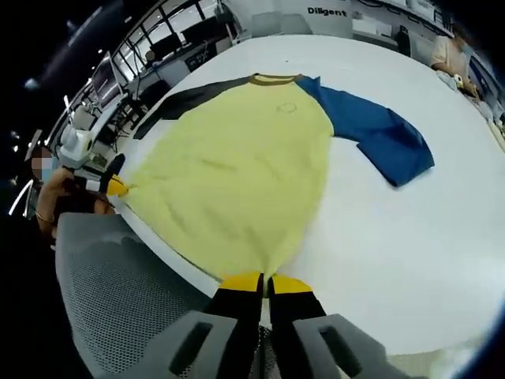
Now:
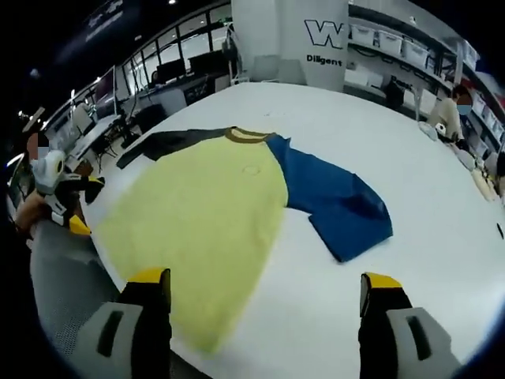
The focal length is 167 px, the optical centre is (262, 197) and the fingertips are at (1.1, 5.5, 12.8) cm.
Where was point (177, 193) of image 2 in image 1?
[211, 140]
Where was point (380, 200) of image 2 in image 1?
[418, 132]
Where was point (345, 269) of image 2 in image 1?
[401, 193]
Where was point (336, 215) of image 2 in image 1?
[382, 143]
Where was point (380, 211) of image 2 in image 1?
[420, 142]
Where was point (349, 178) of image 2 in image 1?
[384, 111]
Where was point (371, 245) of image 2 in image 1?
[418, 172]
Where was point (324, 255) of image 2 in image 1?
[379, 180]
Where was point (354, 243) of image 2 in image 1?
[405, 169]
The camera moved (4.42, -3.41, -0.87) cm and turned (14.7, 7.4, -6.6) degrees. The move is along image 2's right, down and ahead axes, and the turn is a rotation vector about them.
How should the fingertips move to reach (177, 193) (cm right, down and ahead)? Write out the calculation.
Same point in image 1: (211, 140)
Lens distortion: too large to triangulate
Depth by eye ≈ 28.5 cm
Right of the camera ≈ -16.0 cm
Down from the camera ≈ -0.8 cm
Offset = (right, down, depth) − fingertips = (-16.0, -0.8, 28.5) − (1.1, 5.5, 12.8) = (-17.1, -6.3, 15.7) cm
Between the fingers? no
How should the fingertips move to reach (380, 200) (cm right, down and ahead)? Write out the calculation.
Same point in image 1: (418, 132)
Lens distortion: too large to triangulate
Depth by eye ≈ 22.2 cm
Right of the camera ≈ 19.3 cm
Down from the camera ≈ 0.4 cm
Offset = (right, down, depth) − fingertips = (19.3, 0.4, 22.2) − (1.1, 5.5, 12.8) = (18.2, -5.1, 9.4) cm
Between the fingers? no
